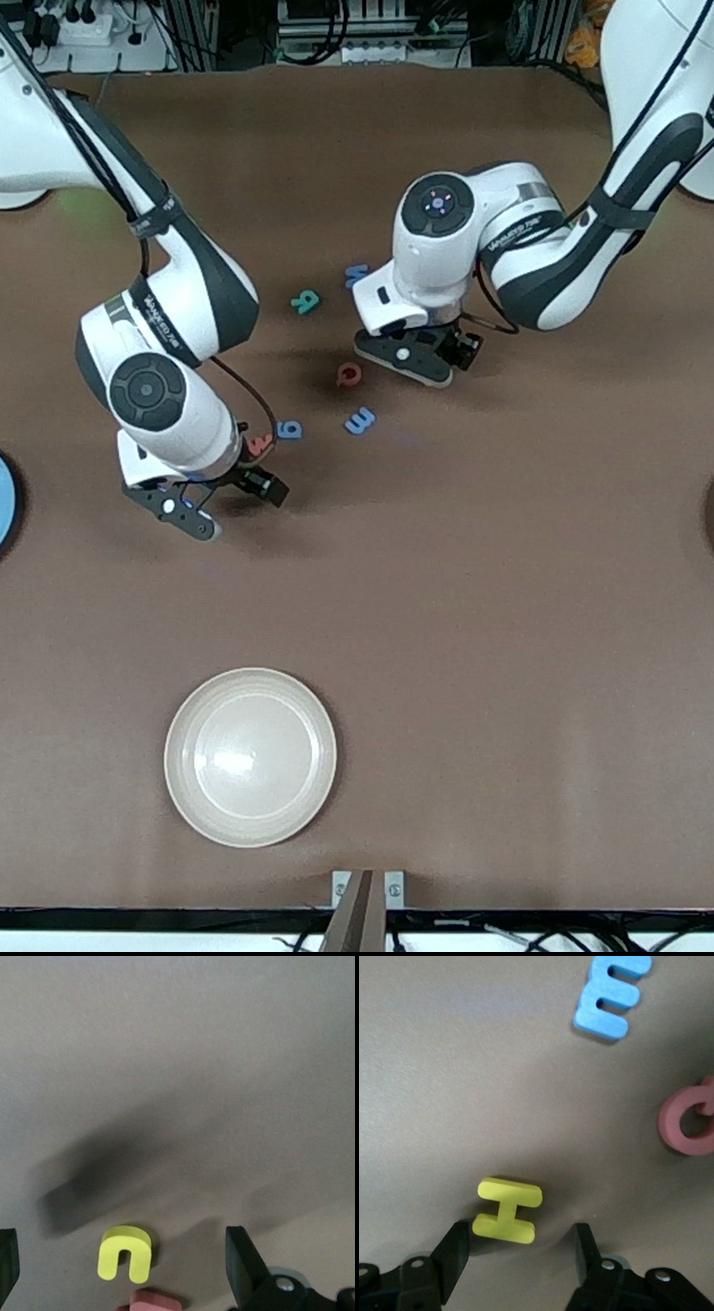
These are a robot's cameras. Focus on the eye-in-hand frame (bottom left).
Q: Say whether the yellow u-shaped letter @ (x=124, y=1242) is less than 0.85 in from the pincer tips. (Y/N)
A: Y
